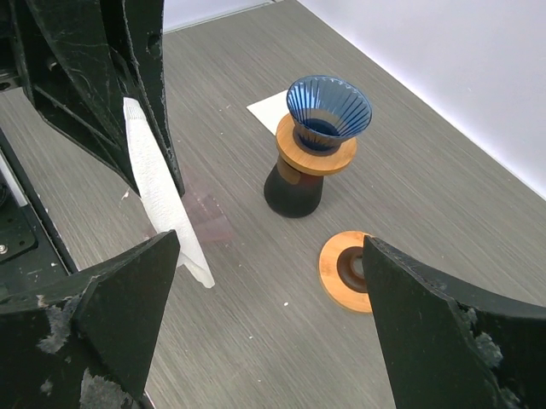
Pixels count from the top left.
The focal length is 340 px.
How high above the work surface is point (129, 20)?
35.5cm

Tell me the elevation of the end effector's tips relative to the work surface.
30.0cm

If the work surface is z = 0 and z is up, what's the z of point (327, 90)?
18.3cm

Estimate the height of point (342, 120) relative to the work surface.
16.2cm

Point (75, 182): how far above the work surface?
0.0cm

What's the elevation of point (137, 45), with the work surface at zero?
34.5cm

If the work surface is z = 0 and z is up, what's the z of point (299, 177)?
9.2cm

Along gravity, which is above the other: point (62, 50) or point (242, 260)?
Point (62, 50)

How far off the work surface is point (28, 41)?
34.3cm

